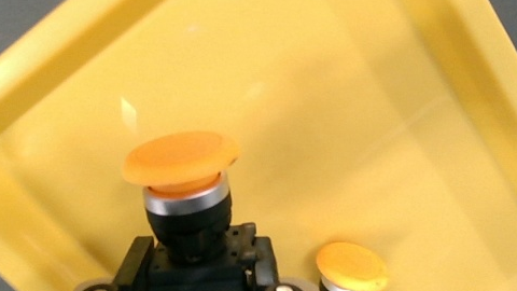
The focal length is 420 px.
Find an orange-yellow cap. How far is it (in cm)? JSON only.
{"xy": [352, 267], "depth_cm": 22.3}
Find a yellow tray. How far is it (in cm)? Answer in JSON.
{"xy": [305, 15], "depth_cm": 21.0}
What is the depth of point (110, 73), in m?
0.212
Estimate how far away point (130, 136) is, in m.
0.220
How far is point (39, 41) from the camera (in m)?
0.180
